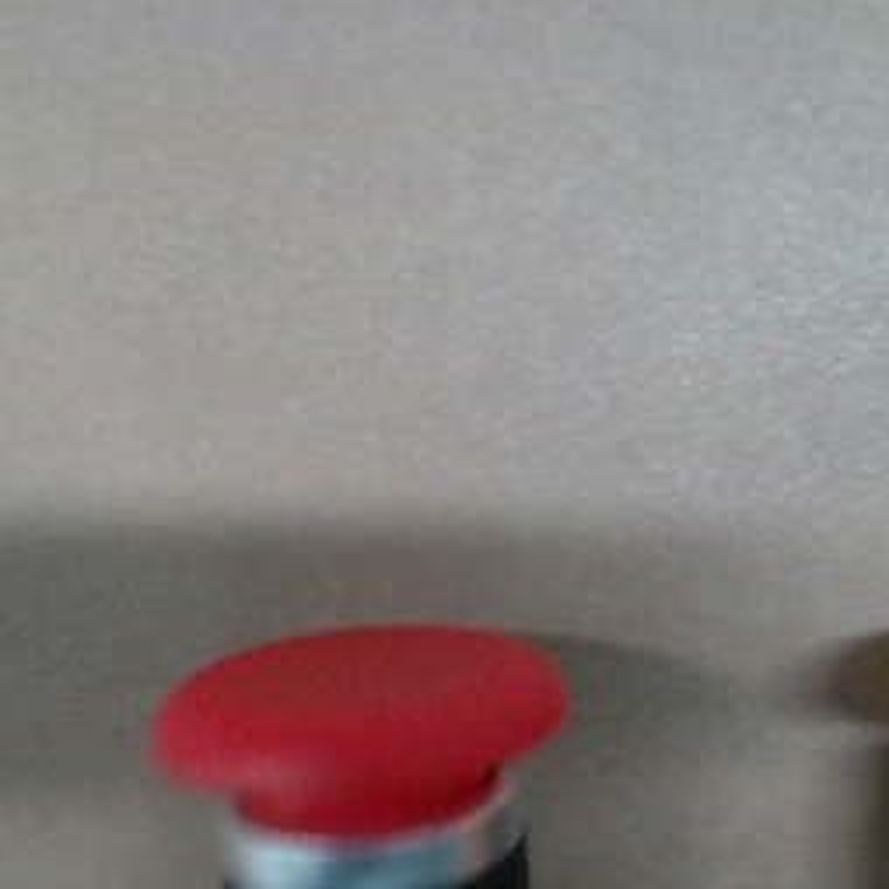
Q: wondering how long the red button @ (351, 733) is
Don't use digits.
A: four centimetres
Q: For this image, determine the depth of the red button @ (351, 733). Don't use digits.
A: twelve centimetres
